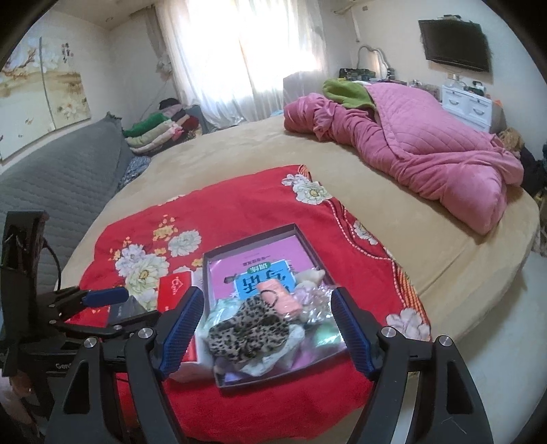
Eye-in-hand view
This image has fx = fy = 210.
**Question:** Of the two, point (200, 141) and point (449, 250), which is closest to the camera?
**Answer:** point (449, 250)

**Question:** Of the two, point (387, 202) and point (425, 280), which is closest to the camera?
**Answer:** point (425, 280)

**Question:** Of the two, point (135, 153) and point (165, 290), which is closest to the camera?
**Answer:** point (165, 290)

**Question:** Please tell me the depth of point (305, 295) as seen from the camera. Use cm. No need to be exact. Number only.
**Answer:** 31

